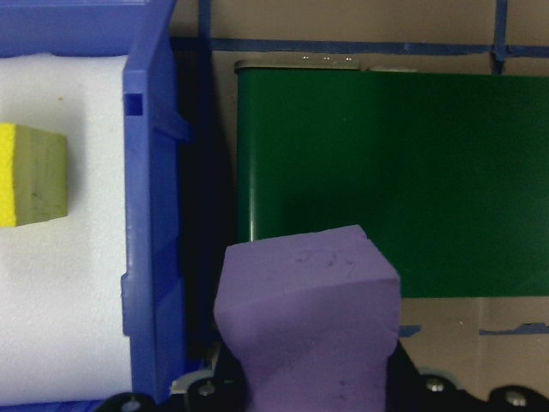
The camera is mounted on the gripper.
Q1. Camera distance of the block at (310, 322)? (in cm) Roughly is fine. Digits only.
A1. 13

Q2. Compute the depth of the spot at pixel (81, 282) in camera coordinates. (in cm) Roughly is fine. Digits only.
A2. 30

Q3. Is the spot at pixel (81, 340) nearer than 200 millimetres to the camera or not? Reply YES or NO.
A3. NO.

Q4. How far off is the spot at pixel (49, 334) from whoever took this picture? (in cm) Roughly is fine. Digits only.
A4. 30

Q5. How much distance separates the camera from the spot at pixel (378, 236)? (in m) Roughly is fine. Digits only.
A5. 0.26

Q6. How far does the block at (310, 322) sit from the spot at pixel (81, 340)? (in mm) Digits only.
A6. 239

